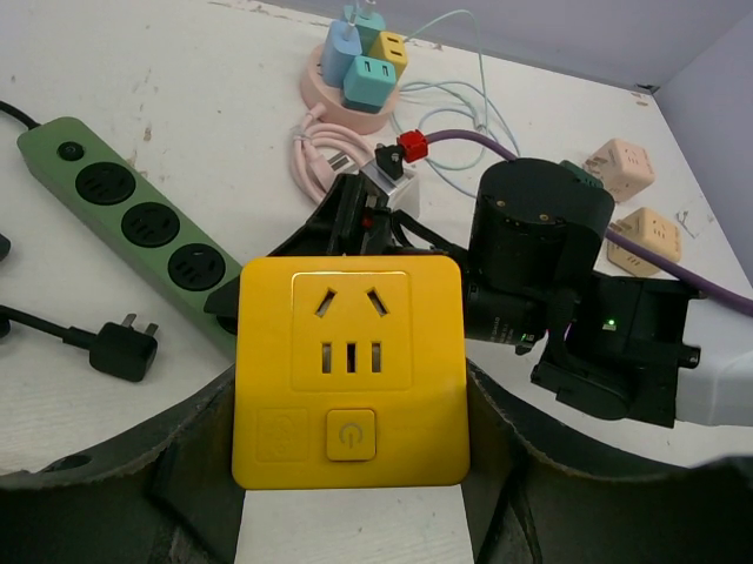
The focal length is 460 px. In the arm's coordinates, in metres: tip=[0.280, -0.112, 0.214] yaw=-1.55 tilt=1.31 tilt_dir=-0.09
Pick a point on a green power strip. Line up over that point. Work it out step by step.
Green power strip: pixel (153, 235)
Spot straight below the gripper: (358, 361)
Offset right in the image ~ -0.092 m
Offset up in the image ~ 0.129 m
Image right, in the arm's axes = (cos(yaw), sin(yaw)) = (cos(-1.55), sin(-1.55)) = (0.021, -1.000)
Image up, in the arm's axes = (-sin(yaw), cos(yaw)) = (1.000, 0.021)
Move = offset right * image right + offset up * image up = -0.092 * (0.021, -1.000) + 0.129 * (1.000, 0.021) = (0.127, 0.095) m
Goal = tip + move = (0.280, -0.112) + (0.127, 0.095) = (0.407, -0.017) m
Length of the move = sqrt(0.127**2 + 0.095**2) = 0.159 m
Lined up before the move (within 0.02 m)? 0.159 >= 0.02, so no
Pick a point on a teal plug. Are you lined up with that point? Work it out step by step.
Teal plug: pixel (370, 82)
Spot straight below the gripper: (358, 361)
Offset right in the image ~ 0.054 m
Offset up in the image ~ 0.307 m
Image right, in the arm's axes = (cos(yaw), sin(yaw)) = (cos(-1.55), sin(-1.55)) = (0.021, -1.000)
Image up, in the arm's axes = (-sin(yaw), cos(yaw)) = (1.000, 0.021)
Move = offset right * image right + offset up * image up = 0.054 * (0.021, -1.000) + 0.307 * (1.000, 0.021) = (0.308, -0.048) m
Goal = tip + move = (0.280, -0.112) + (0.308, -0.048) = (0.588, -0.160) m
Length of the move = sqrt(0.308**2 + (-0.048)**2) = 0.312 m
Lined up (within 0.02 m)? 0.312 >= 0.02, so no
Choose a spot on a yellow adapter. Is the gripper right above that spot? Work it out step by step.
Yellow adapter: pixel (351, 364)
Spot straight below the gripper: (358, 361)
Offset right in the image ~ -0.012 m
Offset up in the image ~ -0.010 m
Image right, in the arm's axes = (cos(yaw), sin(yaw)) = (cos(-1.55), sin(-1.55)) = (0.021, -1.000)
Image up, in the arm's axes = (-sin(yaw), cos(yaw)) = (1.000, 0.021)
Move = offset right * image right + offset up * image up = -0.012 * (0.021, -1.000) + (-0.010) * (1.000, 0.021) = (-0.010, 0.012) m
Goal = tip + move = (0.280, -0.112) + (-0.010, 0.012) = (0.270, -0.100) m
Length of the move = sqrt((-0.010)**2 + 0.012**2) = 0.016 m
Lined up (within 0.02 m)? 0.016 < 0.02, so yes
